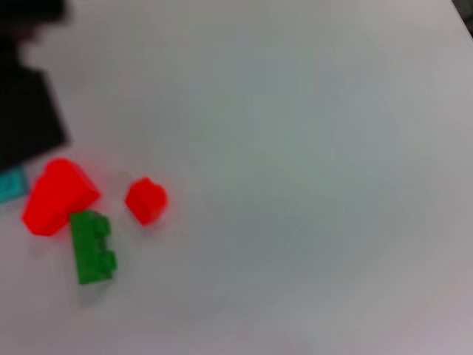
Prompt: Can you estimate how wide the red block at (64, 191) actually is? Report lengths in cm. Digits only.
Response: 2.2

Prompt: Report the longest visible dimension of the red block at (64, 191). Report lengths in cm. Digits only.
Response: 3.3

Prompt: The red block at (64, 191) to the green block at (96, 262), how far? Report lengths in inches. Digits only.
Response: 1.4

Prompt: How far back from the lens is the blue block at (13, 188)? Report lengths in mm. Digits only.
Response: 213

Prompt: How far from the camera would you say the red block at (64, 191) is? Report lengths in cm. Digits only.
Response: 20.0

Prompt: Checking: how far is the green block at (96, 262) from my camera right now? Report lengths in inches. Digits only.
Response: 7.7

